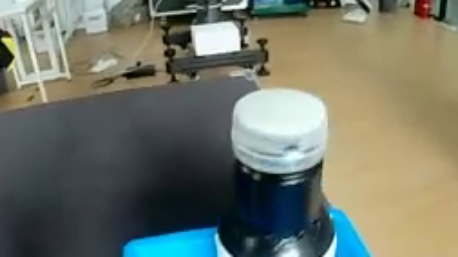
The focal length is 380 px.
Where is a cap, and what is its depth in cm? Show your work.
Position in the image: (279, 123)
Edges: (232, 131), (326, 131)
Size in the image = 326 - 232 = 94 px
Actual size ≈ 3.8 cm
Distance from the camera = focal length · actual size / size in the image = 380 · 3.8 / 94 = 15.4 cm
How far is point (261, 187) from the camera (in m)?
0.16
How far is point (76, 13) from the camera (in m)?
3.65
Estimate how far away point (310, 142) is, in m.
0.15
